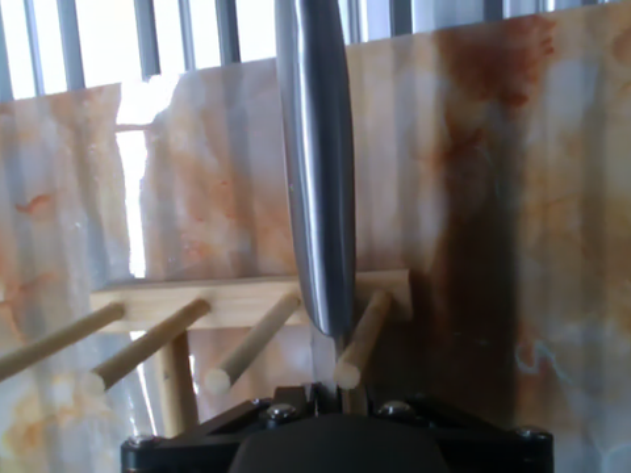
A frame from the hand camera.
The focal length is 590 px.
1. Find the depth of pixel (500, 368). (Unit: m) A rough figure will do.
0.28 meters
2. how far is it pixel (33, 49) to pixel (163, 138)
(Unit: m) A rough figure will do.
0.08 meters
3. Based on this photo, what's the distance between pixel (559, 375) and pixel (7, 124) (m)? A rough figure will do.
0.30 meters
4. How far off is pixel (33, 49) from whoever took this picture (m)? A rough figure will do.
0.30 meters
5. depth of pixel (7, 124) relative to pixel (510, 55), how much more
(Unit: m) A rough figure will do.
0.06 meters
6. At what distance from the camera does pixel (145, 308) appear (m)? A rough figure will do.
0.29 meters
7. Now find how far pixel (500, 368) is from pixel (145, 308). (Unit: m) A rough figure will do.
0.17 meters
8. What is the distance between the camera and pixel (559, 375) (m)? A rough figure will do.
0.27 meters
